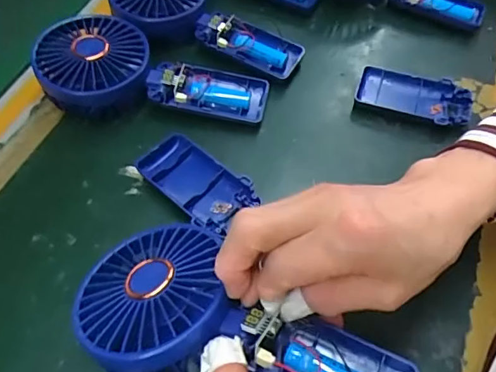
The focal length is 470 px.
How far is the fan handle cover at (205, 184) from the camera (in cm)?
34.6
